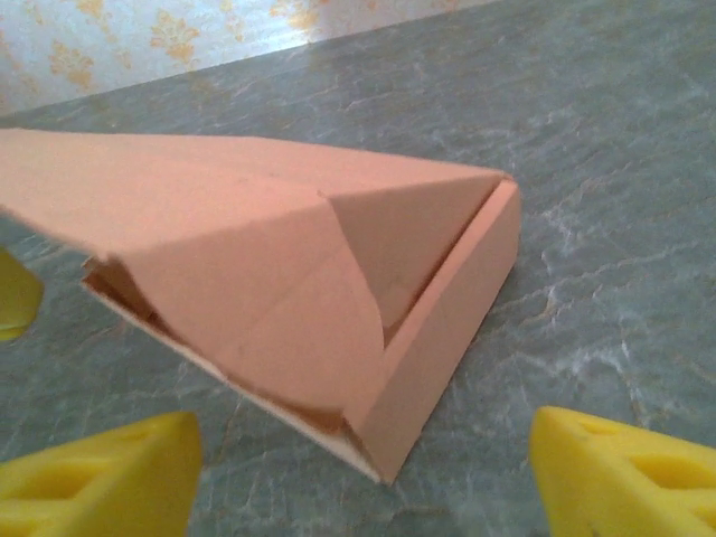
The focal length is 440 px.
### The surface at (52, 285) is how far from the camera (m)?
0.260

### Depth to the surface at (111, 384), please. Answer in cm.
19.3

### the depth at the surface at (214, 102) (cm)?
40.0

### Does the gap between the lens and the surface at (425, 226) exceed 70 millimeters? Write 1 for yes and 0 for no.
1

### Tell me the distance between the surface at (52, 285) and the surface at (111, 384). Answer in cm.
10.8

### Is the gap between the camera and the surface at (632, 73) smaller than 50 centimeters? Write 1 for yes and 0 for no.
1

